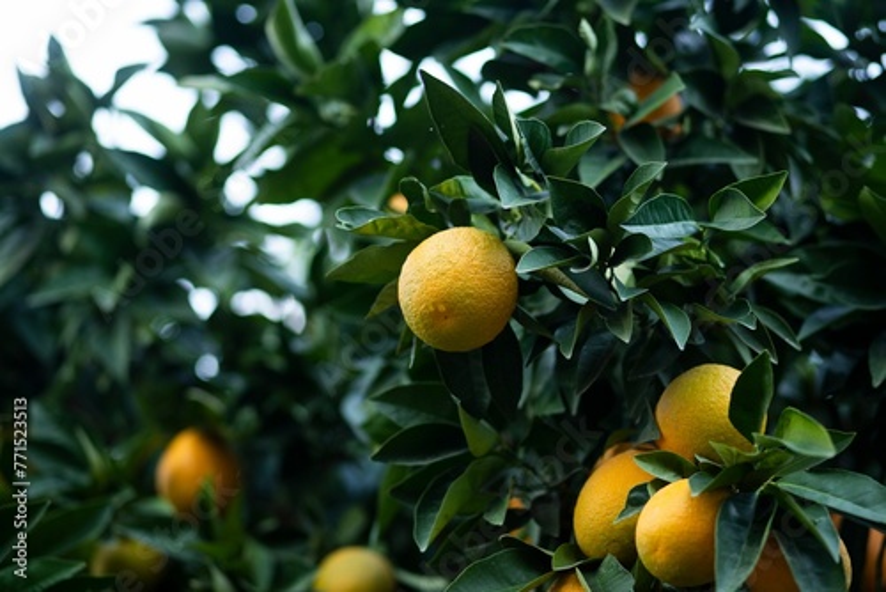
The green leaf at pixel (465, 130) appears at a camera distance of 1.02 metres.
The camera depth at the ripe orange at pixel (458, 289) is 0.94 metres.
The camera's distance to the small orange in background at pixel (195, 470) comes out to 1.43 metres.
